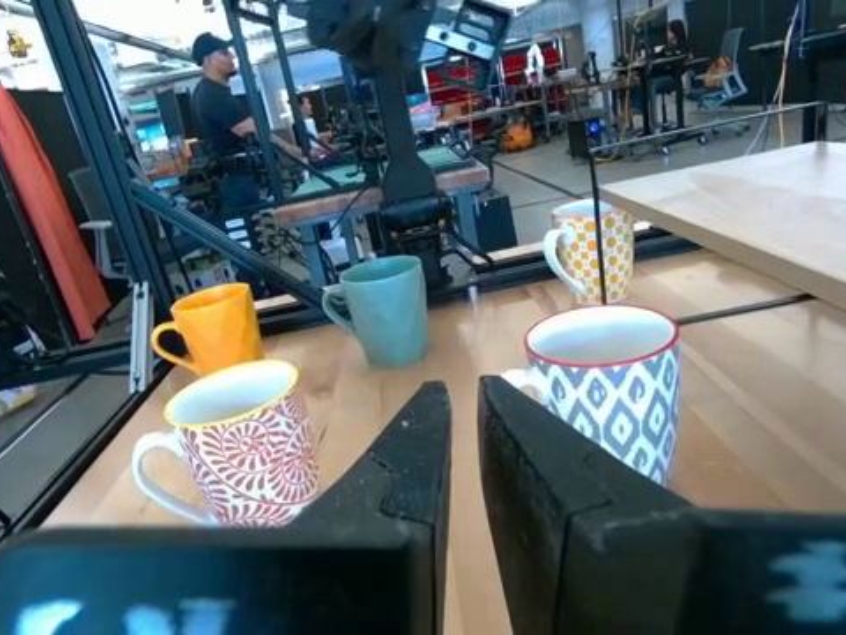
**Question:** Report the 3D vector pointing from the gripper's fingertips to the handle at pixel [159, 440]. Axes: x right, y down, z forward. Units: centimetres.
**Answer:** (-15.4, 5.4, 23.2)

**Question:** Could you estimate how far the blue-patterned mug is from the gripper's fingertips in each direction? Please give signed x, y, z in centimetres, where the axes are x right, y down, z forward.
**Answer:** (8.2, 0.7, 17.9)

